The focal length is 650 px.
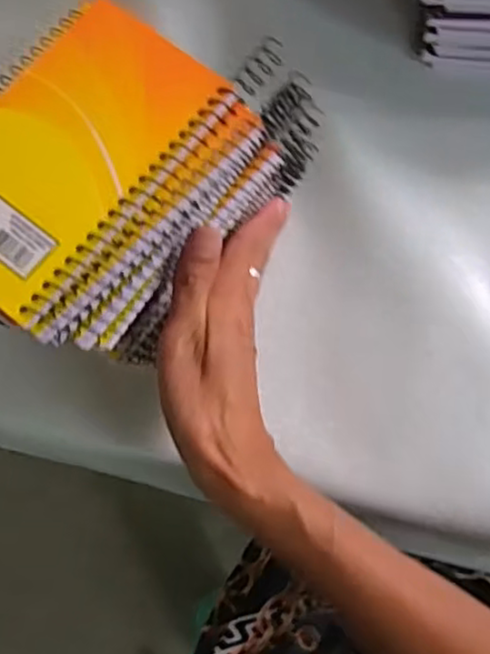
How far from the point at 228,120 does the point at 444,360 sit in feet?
0.621

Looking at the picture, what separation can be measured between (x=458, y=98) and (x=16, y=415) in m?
0.363

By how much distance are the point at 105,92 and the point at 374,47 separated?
23.3 centimetres

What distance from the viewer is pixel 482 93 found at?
1.359 feet

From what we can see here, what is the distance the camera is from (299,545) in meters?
0.292

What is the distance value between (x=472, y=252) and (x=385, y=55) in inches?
6.12

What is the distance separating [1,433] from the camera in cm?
46.2

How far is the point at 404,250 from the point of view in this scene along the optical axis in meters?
0.391

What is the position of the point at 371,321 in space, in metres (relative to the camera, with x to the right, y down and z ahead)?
(0.077, -0.004, 0.385)

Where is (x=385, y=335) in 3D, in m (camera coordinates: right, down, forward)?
(0.085, 0.004, 0.381)

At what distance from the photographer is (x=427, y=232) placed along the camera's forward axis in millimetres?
393

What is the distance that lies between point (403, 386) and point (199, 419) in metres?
0.138

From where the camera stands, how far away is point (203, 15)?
0.455 metres

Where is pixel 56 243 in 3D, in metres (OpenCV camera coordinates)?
(-0.073, -0.035, 0.272)

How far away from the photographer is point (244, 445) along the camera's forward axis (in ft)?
0.980

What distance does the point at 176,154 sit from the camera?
0.275m

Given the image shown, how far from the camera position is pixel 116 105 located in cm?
28.4

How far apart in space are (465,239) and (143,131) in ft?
0.707
